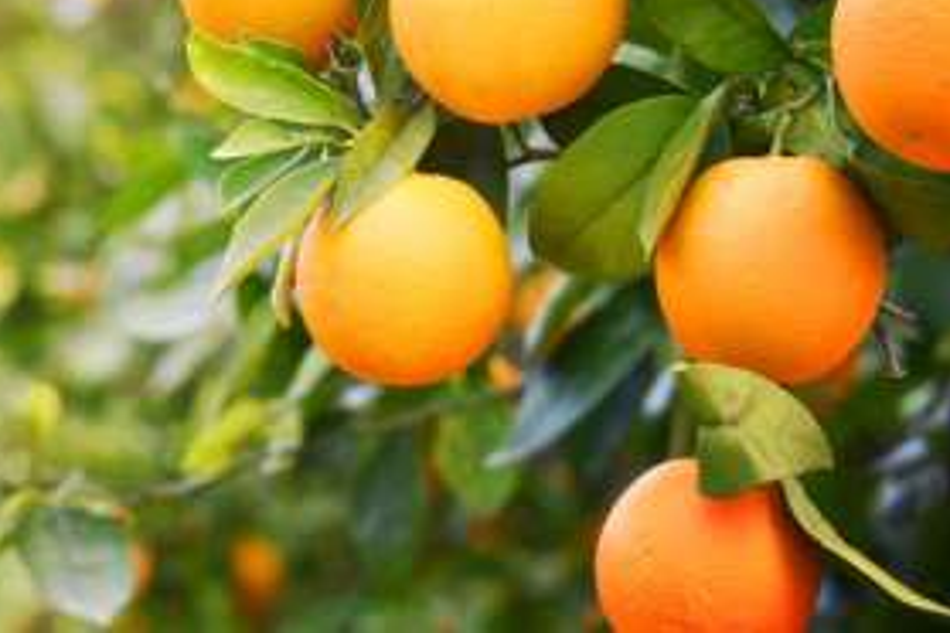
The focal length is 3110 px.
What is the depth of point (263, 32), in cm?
102.4
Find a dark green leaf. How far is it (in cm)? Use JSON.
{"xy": [604, 192], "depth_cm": 100.8}
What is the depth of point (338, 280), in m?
0.98
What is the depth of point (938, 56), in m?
0.90
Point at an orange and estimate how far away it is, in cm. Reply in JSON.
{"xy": [509, 1], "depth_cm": 93.9}
